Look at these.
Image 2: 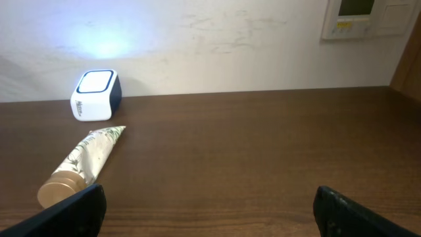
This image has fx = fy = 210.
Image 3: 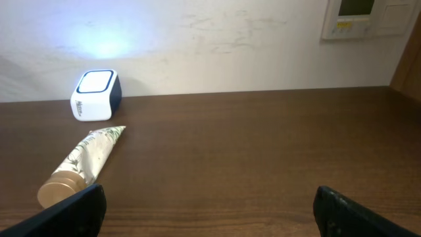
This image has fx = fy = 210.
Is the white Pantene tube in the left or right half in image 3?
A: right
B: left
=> B
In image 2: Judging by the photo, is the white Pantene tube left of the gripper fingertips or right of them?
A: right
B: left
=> B
